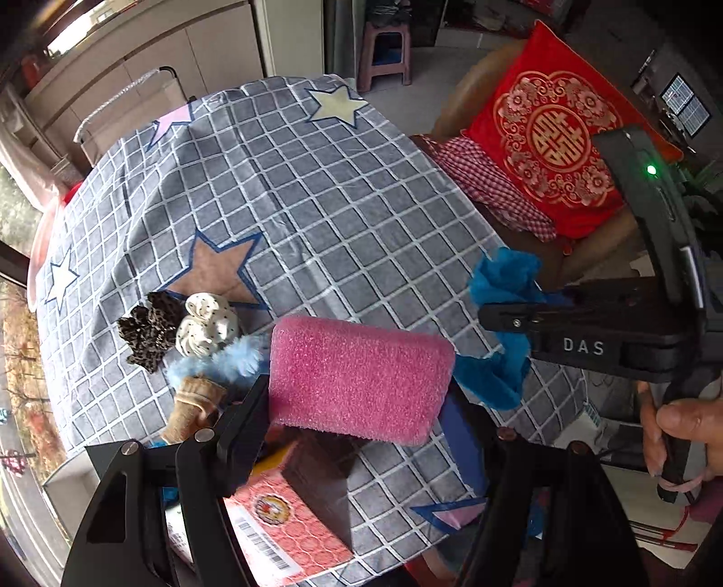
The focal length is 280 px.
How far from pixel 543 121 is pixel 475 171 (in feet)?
0.668

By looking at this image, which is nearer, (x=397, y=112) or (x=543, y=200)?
(x=543, y=200)

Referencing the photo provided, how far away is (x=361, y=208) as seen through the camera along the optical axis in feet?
1.124

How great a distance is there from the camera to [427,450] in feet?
0.890

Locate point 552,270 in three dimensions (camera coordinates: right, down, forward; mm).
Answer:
(414, -80, 472)

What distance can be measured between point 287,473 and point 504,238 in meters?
0.521

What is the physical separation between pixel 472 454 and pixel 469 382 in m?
0.080

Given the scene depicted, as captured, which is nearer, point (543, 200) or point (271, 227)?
point (271, 227)

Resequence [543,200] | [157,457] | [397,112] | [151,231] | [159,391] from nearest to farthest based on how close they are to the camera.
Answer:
[157,457] → [159,391] → [151,231] → [543,200] → [397,112]

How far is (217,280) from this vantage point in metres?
0.311

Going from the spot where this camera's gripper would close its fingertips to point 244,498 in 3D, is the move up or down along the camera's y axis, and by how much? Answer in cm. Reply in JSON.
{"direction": "down", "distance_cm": 7.6}

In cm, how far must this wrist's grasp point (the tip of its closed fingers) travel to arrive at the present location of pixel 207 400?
14.7

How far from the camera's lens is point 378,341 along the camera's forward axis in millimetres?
95

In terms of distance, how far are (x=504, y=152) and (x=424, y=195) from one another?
343 millimetres

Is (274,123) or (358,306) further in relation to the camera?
(274,123)

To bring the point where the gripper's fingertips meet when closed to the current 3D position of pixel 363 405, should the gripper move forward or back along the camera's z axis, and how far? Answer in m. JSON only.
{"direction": "back", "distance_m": 0.033}

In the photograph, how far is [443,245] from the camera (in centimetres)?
33.6

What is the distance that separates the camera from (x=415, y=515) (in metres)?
0.246

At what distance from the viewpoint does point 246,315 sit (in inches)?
11.94

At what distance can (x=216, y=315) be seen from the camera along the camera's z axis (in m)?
0.249

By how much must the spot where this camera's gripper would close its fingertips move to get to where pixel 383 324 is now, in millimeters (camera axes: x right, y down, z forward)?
(32, -16, 176)

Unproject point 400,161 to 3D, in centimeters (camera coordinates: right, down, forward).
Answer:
(6.7, -21.5, 36.4)

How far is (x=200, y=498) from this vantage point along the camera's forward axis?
4.7 centimetres

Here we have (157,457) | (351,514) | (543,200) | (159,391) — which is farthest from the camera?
(543,200)

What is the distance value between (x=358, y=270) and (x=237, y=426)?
0.263 m

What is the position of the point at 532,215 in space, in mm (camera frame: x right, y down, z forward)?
(369, -192, 468)

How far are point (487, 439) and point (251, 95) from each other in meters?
0.523
